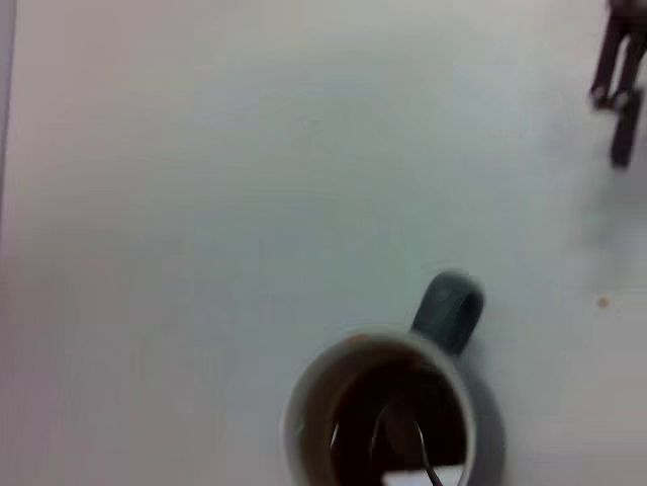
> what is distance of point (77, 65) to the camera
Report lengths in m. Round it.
about 0.48 m
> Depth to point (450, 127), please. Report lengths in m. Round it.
about 0.36 m
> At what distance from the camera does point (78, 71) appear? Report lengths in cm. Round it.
about 48 cm
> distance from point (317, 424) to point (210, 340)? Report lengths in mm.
about 116 mm
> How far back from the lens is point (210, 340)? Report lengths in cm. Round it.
about 37 cm
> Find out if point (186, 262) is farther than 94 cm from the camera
no
